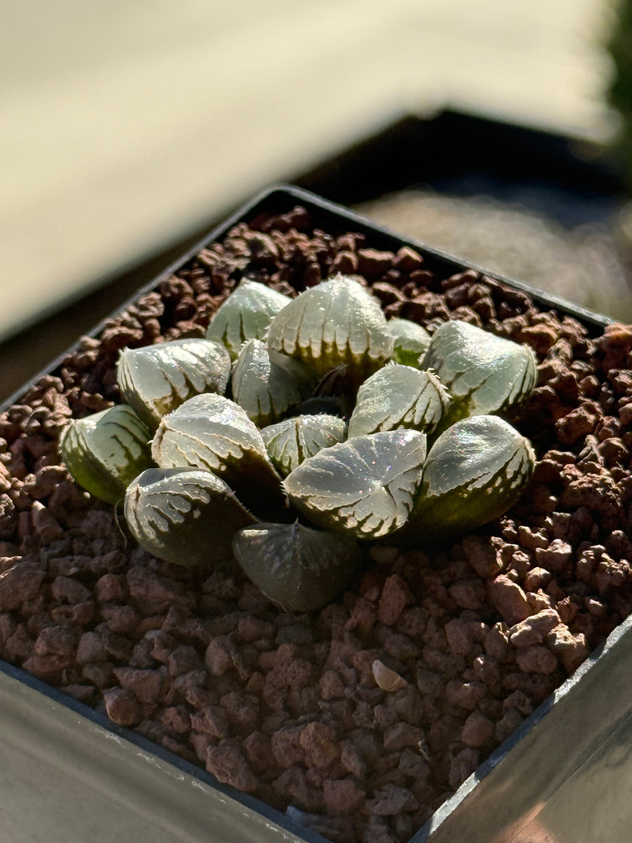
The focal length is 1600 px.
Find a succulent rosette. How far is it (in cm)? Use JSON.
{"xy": [308, 438], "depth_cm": 18.1}
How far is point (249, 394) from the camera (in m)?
0.189
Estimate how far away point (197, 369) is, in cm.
19.0
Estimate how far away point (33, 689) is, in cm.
17.2
